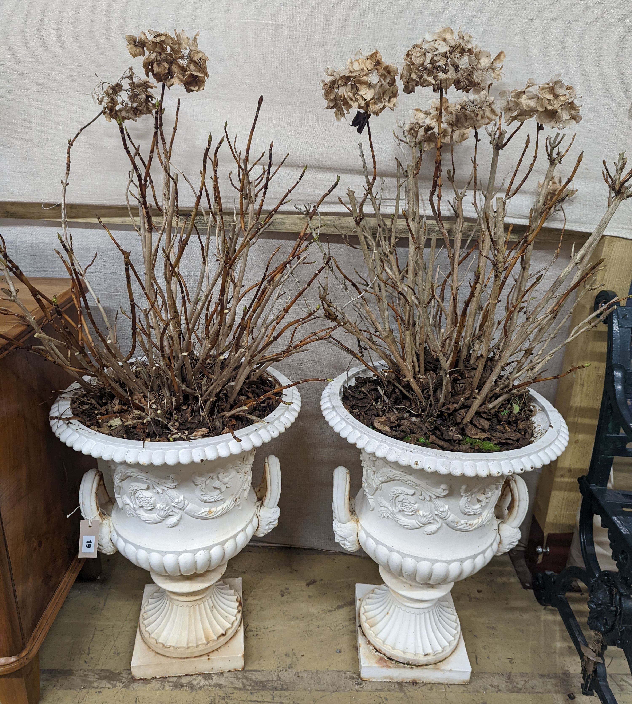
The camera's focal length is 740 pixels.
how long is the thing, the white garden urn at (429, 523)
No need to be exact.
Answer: 0.7 metres
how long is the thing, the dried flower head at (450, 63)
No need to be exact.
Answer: 0.2 metres
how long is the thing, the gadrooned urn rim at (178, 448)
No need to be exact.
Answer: 0.5 metres
